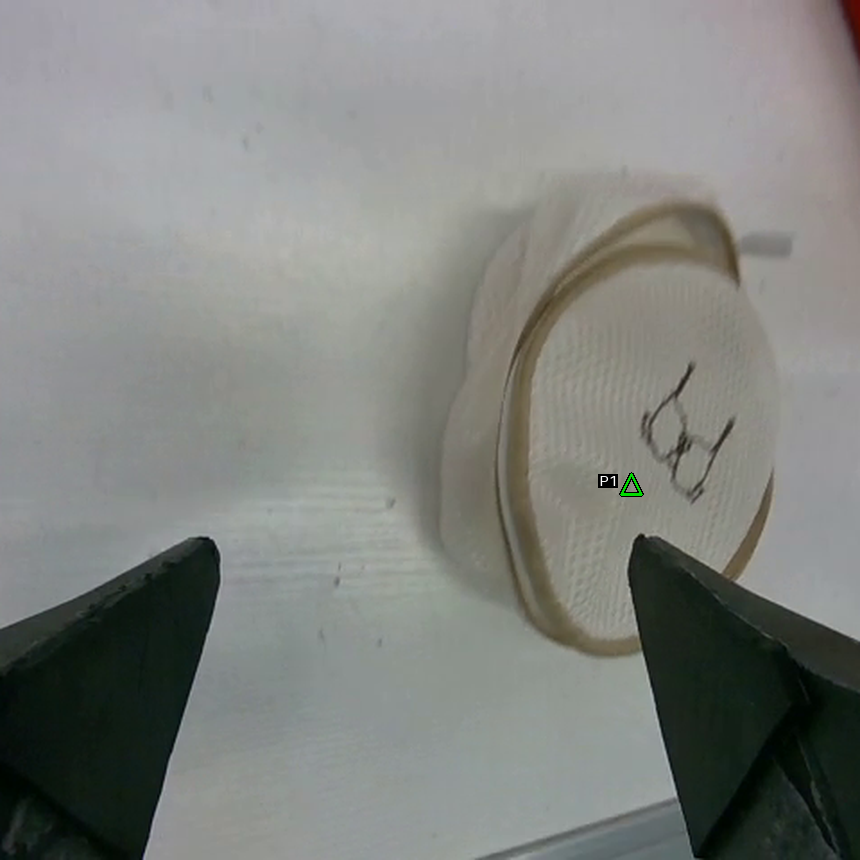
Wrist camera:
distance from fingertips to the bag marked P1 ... 0.130 m
